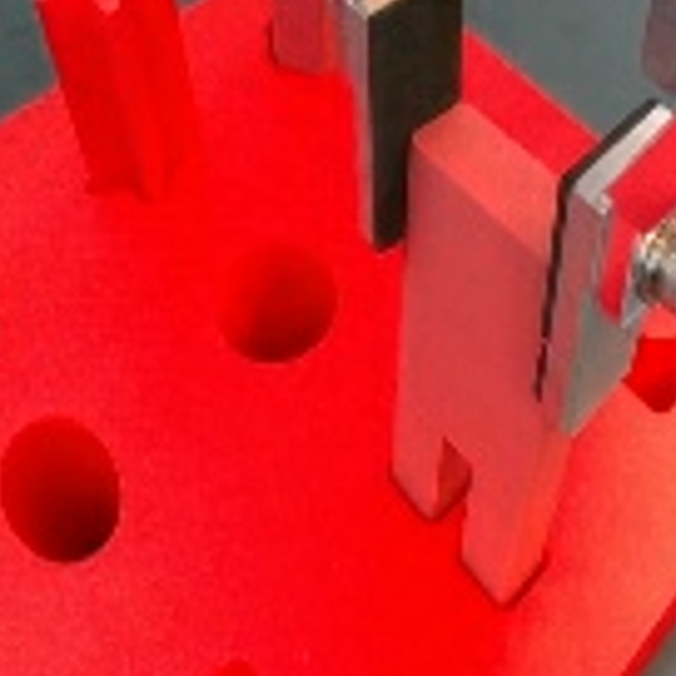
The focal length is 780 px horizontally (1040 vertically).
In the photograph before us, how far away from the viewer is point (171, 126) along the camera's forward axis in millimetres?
246

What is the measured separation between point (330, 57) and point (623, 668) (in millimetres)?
181

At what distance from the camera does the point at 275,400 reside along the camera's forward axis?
21.2 cm

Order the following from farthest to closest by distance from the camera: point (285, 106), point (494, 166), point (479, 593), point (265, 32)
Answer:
point (265, 32) > point (285, 106) > point (479, 593) > point (494, 166)

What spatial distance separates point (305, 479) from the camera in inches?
7.82

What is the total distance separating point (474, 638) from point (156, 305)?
0.380 feet

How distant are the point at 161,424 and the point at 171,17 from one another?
87 mm

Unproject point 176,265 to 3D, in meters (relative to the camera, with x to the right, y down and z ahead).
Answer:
(-0.046, -0.015, 0.238)

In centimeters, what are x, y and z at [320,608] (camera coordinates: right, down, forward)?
(-0.4, 4.8, 18.1)

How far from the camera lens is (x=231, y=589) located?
0.607 feet

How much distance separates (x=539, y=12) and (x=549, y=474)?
0.909ft

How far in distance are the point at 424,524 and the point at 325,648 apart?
34 mm

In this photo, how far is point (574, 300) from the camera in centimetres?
11.0

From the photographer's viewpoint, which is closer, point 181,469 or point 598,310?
point 598,310

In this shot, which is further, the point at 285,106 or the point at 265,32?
the point at 265,32

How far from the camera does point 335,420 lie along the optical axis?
0.208 metres

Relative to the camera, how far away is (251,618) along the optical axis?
18.1 centimetres

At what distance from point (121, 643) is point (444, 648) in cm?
7.4

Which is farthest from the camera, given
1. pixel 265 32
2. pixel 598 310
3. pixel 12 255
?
pixel 265 32

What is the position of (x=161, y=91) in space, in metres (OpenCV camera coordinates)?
(-0.050, -0.053, 0.239)

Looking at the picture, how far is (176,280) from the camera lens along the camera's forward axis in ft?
0.772

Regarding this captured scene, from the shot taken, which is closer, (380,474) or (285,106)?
(380,474)

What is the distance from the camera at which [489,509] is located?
0.163 metres
